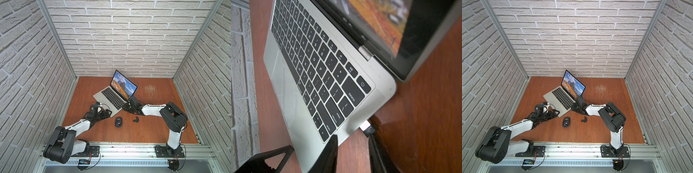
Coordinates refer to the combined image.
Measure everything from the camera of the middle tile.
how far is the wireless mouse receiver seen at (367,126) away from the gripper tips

1.7 cm.

